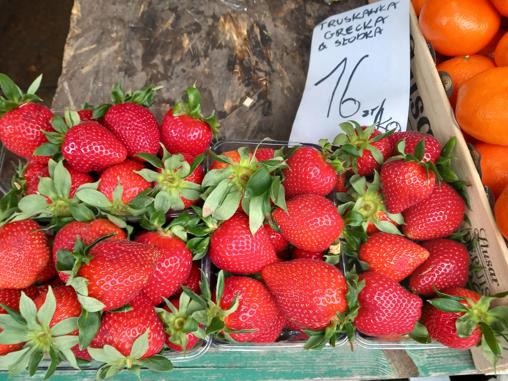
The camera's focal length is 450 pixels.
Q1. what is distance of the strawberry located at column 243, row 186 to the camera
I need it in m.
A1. about 0.347 m

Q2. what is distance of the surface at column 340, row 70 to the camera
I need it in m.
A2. about 0.515 m

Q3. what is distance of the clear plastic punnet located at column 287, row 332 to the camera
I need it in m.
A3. about 0.398 m

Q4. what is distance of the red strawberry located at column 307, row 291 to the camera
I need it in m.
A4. about 0.339 m

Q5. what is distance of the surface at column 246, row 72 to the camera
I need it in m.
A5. about 0.571 m

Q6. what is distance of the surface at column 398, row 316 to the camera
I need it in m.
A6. about 0.351 m

